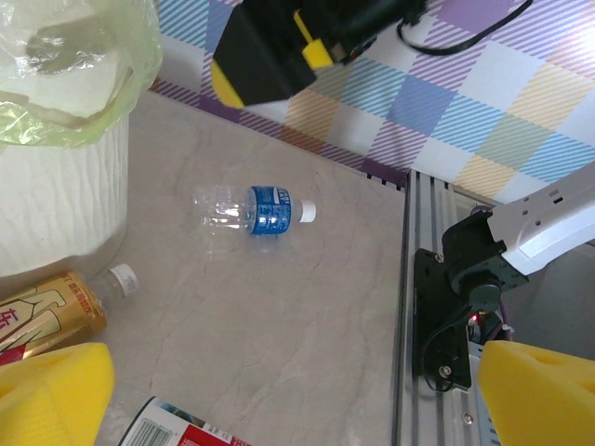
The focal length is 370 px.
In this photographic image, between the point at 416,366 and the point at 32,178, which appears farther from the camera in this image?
the point at 416,366

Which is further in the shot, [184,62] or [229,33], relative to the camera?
[184,62]

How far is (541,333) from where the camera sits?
514 mm

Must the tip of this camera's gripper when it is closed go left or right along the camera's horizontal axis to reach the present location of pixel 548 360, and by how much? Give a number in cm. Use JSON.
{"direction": "right", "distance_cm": 5.4}

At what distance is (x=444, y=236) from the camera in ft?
1.439

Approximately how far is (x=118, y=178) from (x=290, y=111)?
422 mm

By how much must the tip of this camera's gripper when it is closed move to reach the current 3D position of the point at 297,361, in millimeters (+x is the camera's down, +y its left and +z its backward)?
(114, -5, -301)

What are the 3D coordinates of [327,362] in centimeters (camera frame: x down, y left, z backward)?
(15.3, -3.9, -40.2)

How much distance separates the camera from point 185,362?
14.27 inches

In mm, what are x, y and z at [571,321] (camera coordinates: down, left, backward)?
(146, -422, -546)

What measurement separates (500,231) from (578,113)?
1.218 ft

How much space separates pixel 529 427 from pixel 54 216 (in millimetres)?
325

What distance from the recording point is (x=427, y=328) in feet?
1.488

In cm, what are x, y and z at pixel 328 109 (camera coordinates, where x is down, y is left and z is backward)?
(-21.4, -6.8, -67.7)

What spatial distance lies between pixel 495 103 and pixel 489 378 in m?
0.632

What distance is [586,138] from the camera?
603 mm

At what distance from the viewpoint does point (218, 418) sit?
0.337 metres

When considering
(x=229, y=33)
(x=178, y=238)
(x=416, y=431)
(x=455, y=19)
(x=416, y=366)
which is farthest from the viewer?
(x=455, y=19)

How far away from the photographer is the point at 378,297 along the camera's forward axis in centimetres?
48.2

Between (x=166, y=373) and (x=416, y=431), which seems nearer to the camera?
(x=166, y=373)

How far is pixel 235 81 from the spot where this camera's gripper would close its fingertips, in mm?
192

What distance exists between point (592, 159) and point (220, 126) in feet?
2.124

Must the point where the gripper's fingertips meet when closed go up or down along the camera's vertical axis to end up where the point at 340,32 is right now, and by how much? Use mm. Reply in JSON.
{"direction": "up", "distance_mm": 148}

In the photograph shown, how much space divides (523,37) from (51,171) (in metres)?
0.625

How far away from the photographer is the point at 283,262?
1.572 ft

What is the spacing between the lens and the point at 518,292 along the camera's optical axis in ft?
1.827

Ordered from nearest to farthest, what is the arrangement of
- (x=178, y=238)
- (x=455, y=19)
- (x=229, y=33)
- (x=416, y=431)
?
(x=229, y=33) → (x=416, y=431) → (x=178, y=238) → (x=455, y=19)
